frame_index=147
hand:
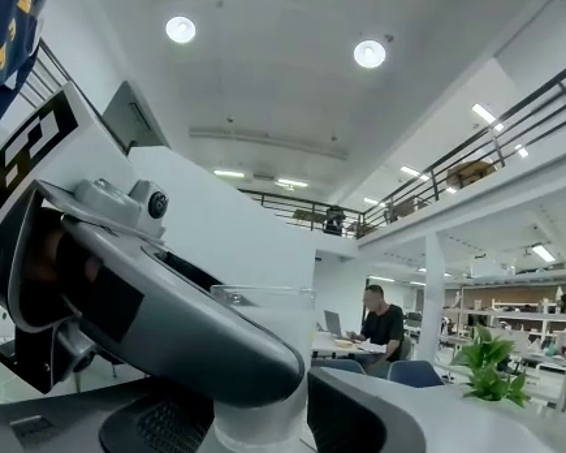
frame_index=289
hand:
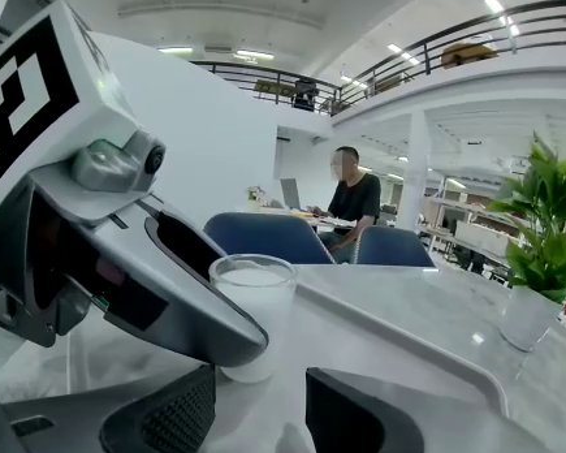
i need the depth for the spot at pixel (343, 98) 4.56m
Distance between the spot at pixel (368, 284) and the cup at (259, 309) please 0.32m
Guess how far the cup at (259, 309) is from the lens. 0.12m
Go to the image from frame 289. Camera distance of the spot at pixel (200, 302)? 0.10m
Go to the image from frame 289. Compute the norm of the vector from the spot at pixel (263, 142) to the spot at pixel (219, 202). 1.09m
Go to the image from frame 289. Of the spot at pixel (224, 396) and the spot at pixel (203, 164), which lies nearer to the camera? The spot at pixel (224, 396)
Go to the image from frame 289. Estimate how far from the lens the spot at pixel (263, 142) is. 2.87m
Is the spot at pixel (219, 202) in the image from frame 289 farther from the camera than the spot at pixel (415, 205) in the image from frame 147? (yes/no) No
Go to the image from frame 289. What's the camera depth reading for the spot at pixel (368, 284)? 0.37m
